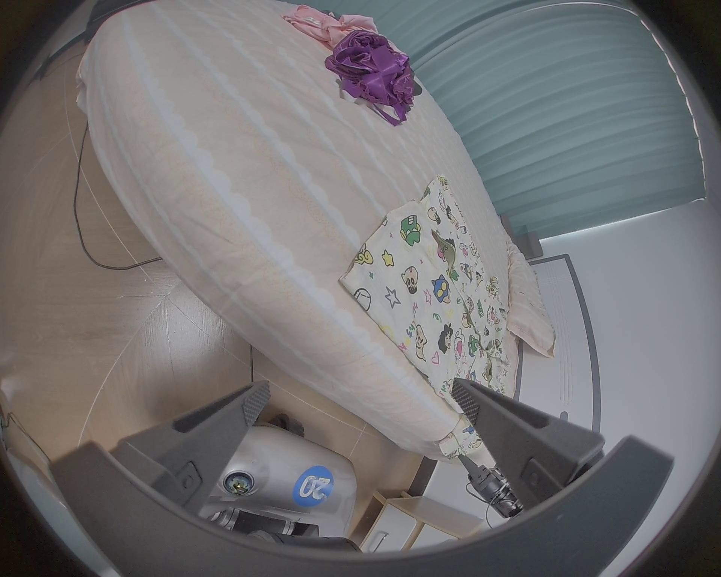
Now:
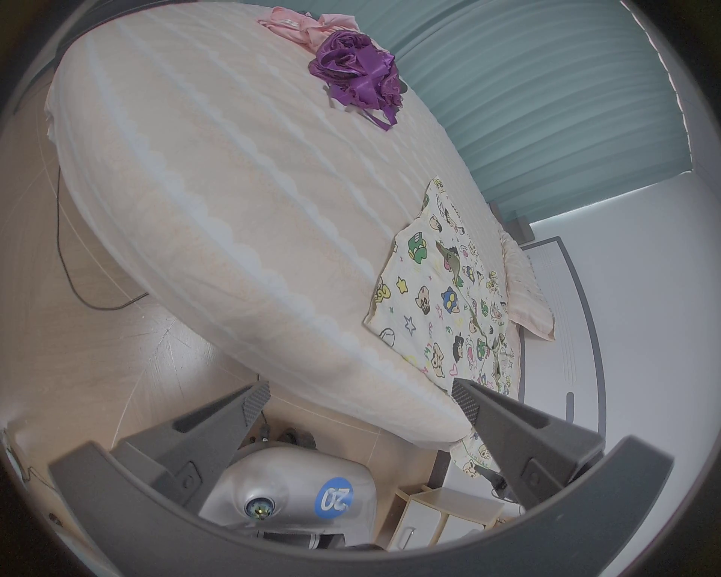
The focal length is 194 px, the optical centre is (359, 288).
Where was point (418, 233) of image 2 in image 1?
[412, 216]
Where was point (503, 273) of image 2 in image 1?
[506, 283]
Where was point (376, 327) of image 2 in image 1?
[350, 284]
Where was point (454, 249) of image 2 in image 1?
[451, 241]
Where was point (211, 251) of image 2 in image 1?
[210, 196]
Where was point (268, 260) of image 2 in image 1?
[257, 210]
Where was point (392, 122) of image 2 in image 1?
[402, 118]
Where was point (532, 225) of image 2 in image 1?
[541, 242]
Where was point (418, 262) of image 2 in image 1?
[410, 243]
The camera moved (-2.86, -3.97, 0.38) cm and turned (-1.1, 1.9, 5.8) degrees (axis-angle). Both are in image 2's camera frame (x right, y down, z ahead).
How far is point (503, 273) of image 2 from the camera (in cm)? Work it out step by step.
In image 1: (506, 283)
Lens distortion: too large to triangulate
Depth ≈ 82.9 cm
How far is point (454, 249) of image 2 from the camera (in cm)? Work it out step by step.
In image 1: (451, 241)
Lens distortion: too large to triangulate
Depth ≈ 34.7 cm
